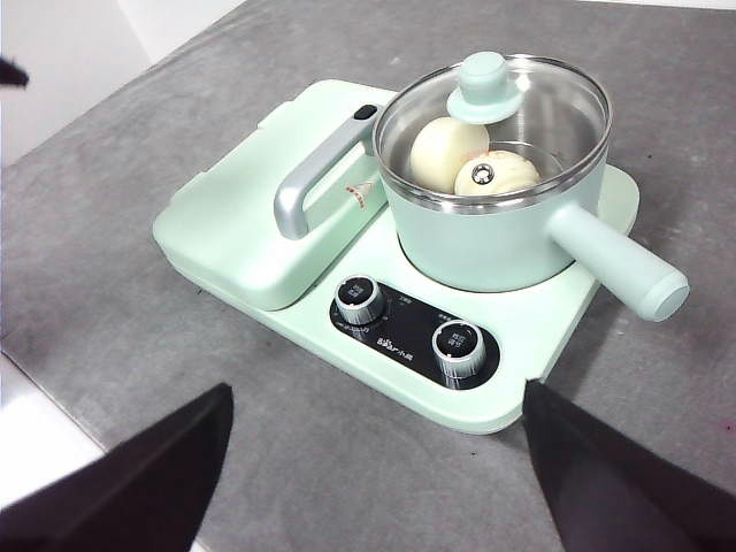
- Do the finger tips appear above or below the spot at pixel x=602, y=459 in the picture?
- Above.
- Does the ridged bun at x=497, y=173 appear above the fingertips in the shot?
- Yes.
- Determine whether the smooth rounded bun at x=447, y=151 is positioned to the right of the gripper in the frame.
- Yes.
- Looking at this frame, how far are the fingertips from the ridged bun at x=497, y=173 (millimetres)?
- About 260mm.
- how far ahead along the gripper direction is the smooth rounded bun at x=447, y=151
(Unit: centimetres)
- About 28.1cm.
